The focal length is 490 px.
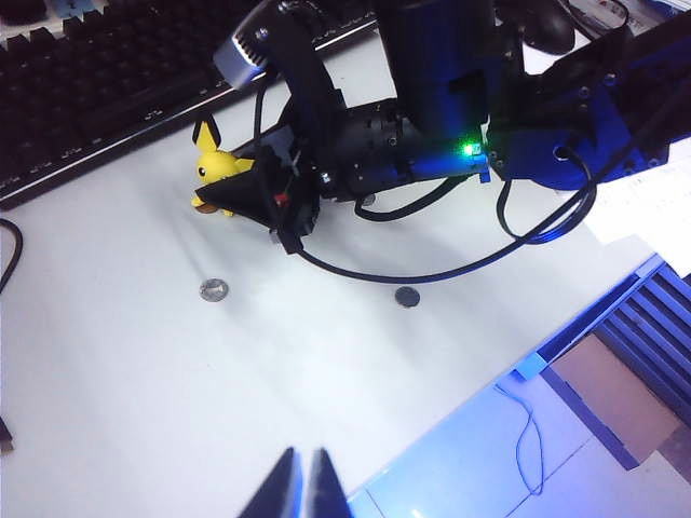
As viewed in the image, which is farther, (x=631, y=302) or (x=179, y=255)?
(x=631, y=302)

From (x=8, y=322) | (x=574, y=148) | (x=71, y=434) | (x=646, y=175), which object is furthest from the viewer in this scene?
(x=646, y=175)

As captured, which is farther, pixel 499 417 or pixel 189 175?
pixel 499 417

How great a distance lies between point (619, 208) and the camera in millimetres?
454

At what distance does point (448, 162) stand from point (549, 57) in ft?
1.30

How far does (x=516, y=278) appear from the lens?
1.280 feet

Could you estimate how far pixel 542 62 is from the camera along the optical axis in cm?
58.6

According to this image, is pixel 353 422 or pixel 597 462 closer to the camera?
pixel 353 422

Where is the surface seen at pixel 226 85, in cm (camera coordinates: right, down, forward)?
(-11.5, -15.7, 44.2)

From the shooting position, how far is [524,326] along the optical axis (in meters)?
0.36

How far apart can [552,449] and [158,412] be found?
97.5 centimetres

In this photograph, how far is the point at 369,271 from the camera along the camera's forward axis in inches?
14.73

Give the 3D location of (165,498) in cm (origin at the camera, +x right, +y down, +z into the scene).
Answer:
(-10.2, 12.9, 26.7)

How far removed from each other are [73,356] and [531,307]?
12.52 inches

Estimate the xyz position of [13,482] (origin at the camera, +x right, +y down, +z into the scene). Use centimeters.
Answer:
(-18.2, 11.9, 26.0)

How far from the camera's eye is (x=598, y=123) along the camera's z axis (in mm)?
237

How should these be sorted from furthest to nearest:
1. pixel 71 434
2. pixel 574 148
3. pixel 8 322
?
pixel 8 322, pixel 71 434, pixel 574 148

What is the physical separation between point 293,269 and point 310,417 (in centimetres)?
11.1

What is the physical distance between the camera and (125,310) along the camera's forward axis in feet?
1.07

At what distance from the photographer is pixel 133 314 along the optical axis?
0.33m

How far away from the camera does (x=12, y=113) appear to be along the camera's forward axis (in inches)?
14.44

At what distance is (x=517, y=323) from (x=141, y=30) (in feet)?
1.33

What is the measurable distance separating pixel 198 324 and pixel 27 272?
12.1 centimetres
